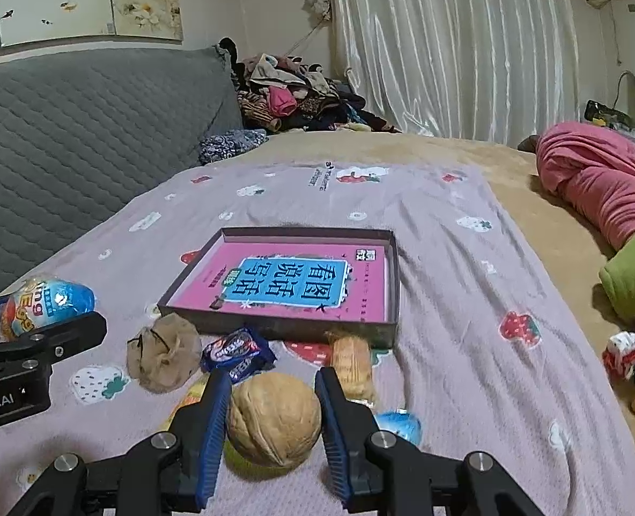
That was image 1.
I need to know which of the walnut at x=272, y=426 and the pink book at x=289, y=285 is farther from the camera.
the pink book
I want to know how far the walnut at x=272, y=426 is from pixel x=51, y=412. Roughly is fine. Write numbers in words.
thirty-five centimetres
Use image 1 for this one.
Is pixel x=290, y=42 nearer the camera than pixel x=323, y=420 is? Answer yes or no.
no
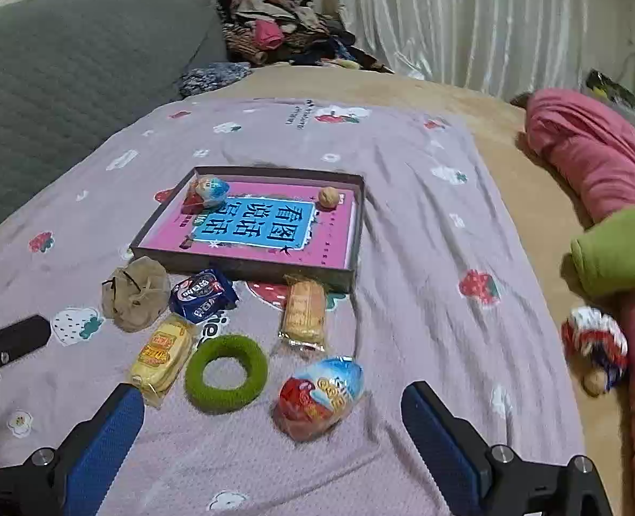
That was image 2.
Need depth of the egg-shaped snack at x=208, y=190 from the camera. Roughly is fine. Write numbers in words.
forty-nine centimetres
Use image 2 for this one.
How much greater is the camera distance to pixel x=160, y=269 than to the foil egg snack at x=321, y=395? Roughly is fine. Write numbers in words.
thirteen centimetres
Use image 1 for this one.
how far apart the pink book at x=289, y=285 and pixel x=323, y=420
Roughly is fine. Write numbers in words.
thirty-seven centimetres
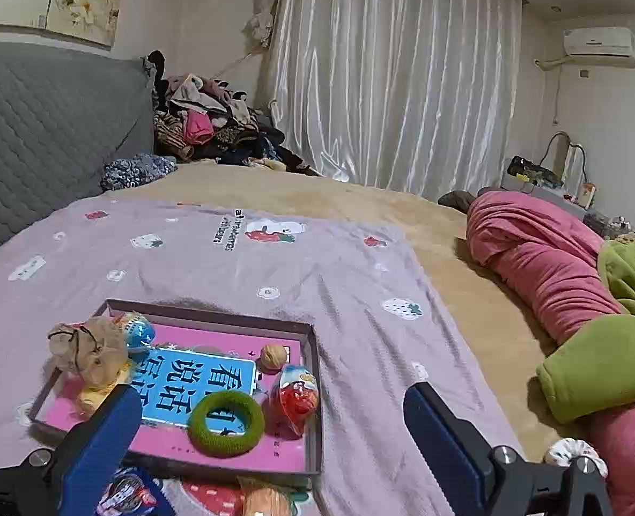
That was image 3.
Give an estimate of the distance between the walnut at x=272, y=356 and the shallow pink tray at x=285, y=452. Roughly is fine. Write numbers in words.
twelve centimetres
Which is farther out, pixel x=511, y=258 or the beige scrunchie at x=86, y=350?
pixel x=511, y=258
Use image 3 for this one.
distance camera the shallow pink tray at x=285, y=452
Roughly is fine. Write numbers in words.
twenty-nine centimetres
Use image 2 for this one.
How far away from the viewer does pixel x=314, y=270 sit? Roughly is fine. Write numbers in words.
thirty-eight centimetres
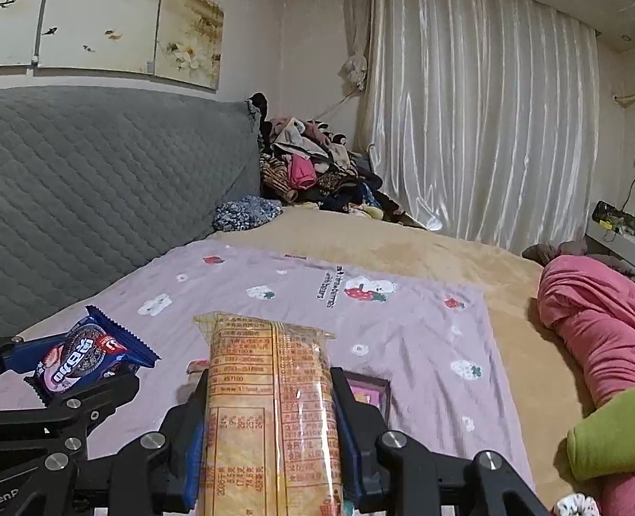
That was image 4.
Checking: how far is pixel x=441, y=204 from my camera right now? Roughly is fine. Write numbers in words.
two hundred fifty-three centimetres
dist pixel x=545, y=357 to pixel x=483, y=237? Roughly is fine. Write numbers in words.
two hundred ten centimetres
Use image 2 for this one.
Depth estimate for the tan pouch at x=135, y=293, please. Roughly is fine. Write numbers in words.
thirty-four centimetres
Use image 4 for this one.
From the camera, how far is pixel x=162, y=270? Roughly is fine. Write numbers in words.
eighty-eight centimetres
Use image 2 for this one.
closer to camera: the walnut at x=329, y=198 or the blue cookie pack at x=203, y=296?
the blue cookie pack
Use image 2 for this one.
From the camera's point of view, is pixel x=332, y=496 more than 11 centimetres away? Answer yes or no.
yes
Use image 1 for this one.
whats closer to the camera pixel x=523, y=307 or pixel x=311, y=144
pixel x=523, y=307
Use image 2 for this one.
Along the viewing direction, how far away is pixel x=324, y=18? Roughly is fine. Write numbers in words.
two hundred two centimetres
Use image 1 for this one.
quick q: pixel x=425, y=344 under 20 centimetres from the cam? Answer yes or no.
no
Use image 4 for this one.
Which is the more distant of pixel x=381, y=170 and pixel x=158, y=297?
pixel x=381, y=170
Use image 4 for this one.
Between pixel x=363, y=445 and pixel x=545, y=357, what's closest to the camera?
pixel x=363, y=445
